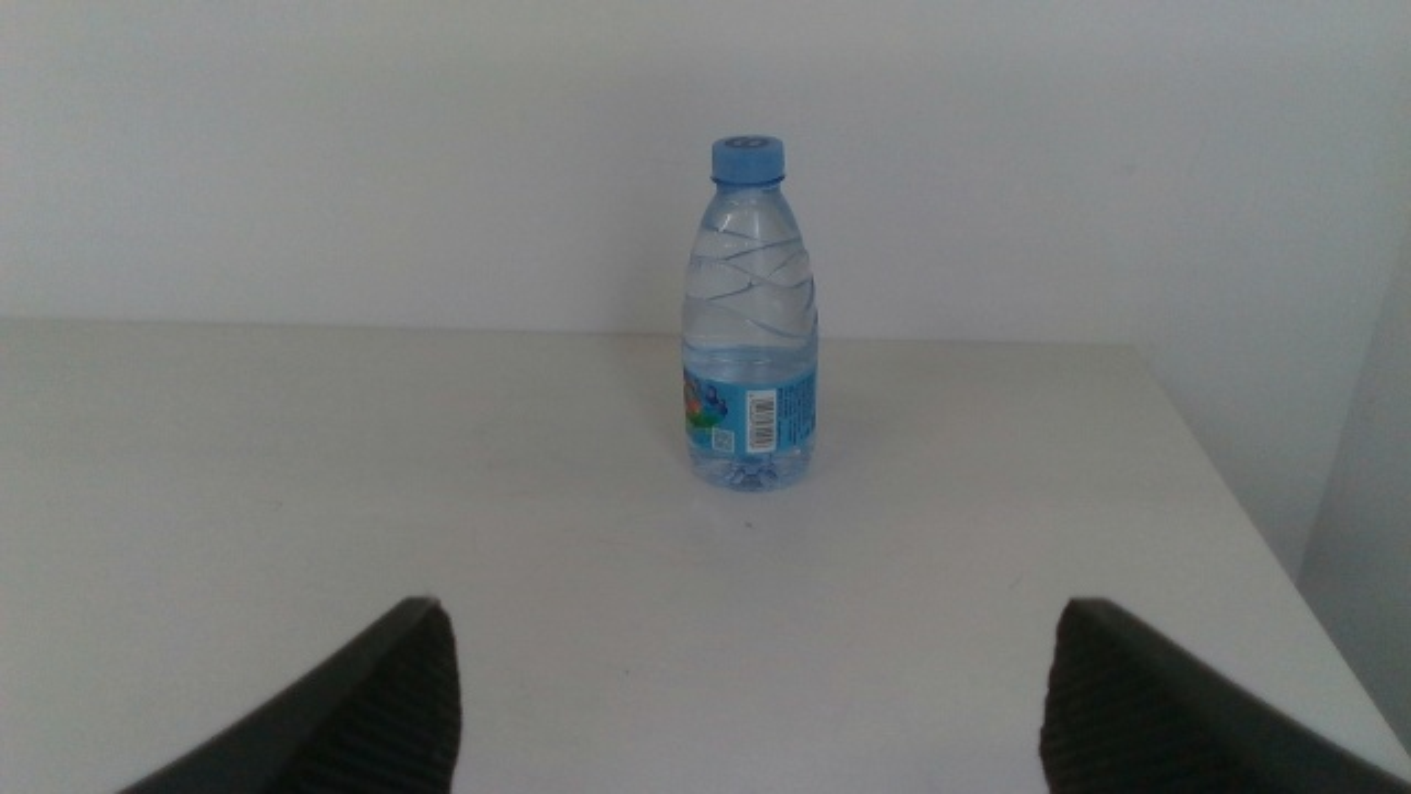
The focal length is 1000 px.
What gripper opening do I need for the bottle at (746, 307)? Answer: Somewhere near 6.1 cm.
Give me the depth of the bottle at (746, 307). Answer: Somewhere near 45.2 cm.
